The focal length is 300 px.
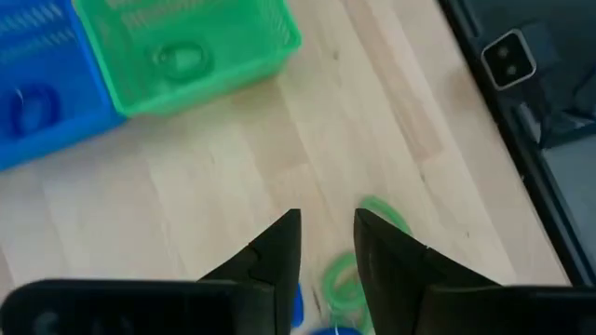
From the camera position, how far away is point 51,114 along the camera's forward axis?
0.271m

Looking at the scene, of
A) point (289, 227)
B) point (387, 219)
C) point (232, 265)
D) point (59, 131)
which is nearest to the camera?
point (232, 265)

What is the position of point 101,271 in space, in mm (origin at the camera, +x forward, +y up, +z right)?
(265, -90, -177)

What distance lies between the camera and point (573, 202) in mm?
297

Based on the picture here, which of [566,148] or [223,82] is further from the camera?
[566,148]

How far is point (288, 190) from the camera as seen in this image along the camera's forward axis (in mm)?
283

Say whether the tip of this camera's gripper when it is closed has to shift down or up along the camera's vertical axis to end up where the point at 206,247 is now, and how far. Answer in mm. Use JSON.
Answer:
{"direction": "down", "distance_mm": 51}

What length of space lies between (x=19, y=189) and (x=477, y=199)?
428mm

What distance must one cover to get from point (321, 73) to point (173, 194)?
181mm

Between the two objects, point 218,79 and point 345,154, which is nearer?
point 218,79

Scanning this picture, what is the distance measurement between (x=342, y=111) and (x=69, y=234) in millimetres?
274

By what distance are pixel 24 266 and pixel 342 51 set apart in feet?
1.150

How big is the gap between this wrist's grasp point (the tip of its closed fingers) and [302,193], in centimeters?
17.4

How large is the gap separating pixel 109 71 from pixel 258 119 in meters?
0.124

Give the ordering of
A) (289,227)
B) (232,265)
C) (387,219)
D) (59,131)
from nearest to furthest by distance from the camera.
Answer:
(232,265), (289,227), (59,131), (387,219)

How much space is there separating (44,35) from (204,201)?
201 mm

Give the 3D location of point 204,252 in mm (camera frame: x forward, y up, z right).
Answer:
(272, -74, -87)

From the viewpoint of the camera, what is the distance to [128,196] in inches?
10.75

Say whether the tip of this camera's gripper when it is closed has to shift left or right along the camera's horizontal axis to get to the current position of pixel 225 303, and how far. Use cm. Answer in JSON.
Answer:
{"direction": "left", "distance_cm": 1.9}

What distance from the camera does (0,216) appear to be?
10.44 inches

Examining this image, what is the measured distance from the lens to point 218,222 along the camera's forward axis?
275mm

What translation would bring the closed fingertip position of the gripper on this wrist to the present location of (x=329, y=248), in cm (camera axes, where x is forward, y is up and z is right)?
(17.0, -5.4, 1.6)

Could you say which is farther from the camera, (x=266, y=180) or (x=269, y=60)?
(x=266, y=180)

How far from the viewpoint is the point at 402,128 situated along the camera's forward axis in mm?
296

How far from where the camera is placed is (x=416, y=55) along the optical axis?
30.5cm

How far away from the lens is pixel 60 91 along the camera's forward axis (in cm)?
27.7

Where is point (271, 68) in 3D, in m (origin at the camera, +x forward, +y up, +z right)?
(0.260, 0.088, -0.025)
